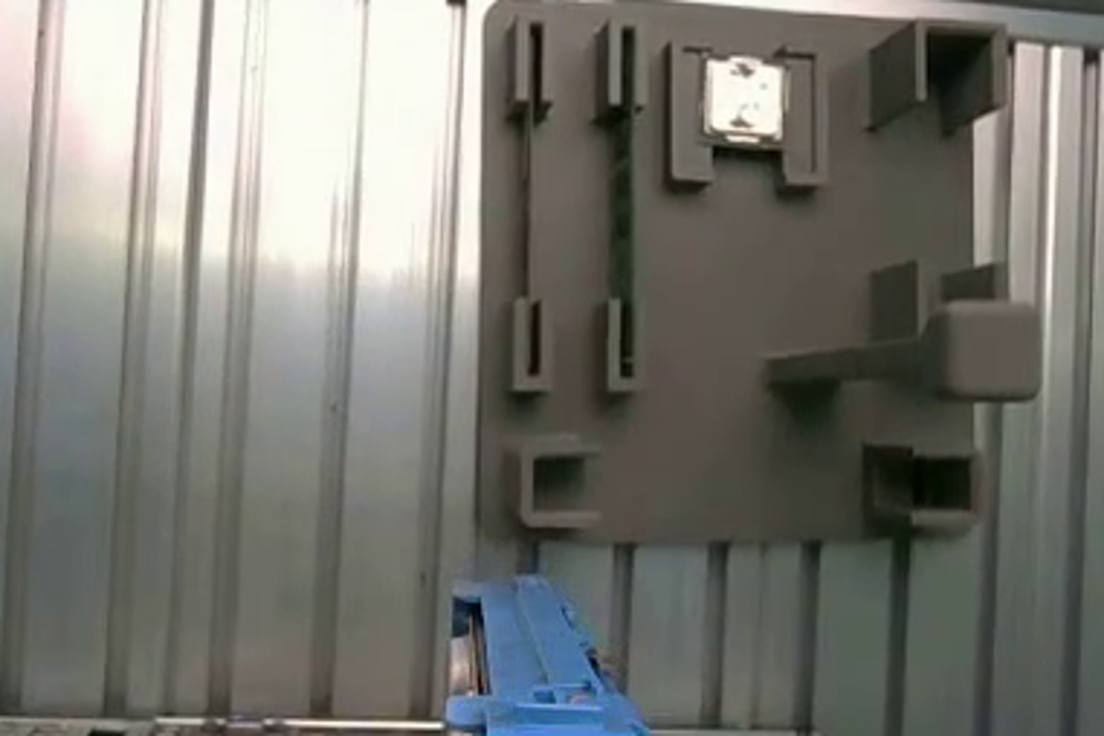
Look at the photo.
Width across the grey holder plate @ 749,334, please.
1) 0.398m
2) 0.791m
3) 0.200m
3
